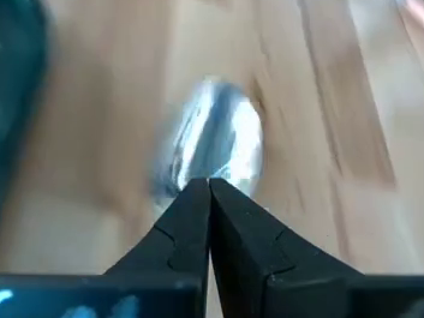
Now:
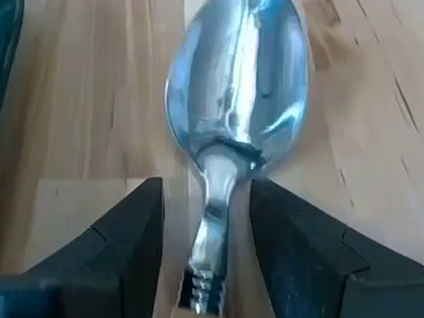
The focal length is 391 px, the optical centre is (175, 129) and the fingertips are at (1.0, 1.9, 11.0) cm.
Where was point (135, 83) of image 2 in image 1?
[119, 139]
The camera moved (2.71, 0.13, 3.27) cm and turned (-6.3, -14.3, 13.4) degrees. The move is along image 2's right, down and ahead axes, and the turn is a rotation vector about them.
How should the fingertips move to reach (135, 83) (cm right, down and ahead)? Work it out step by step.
Match in image 1: (119, 139)
Lens distortion: small
With the camera's turn undone = (119, 139) rotated by (6.3, 14.3, -13.4) degrees = (215, 97)
Shift in x = 215 − 135 = 80 px
Pixels from centre = 215 − 175 = 40 px
Depth = (focal length × move right − pixels from centre × move ahead) ÷ shift = (391 × 2.71 − 40 × 3.27) ÷ 80 = (1059.61 − 130.8) ÷ 80 = 928.81 ÷ 80 = 11.6 cm
Right of the camera = (x − centre x) × depth ÷ focal length = (135 − 175) × 11.6 ÷ 391 = -1.2 cm
Down from the camera = (y − centre y) × depth ÷ focal length = (83 − 129) × 11.6 ÷ 391 = -1.4 cm
From the fingertips = (right, down, depth) − fingertips = (-1.2, -1.4, 11.6) − (1.0, 1.9, 11.0) = (-2.2, -3.3, 0.6) cm
Between the fingers? no
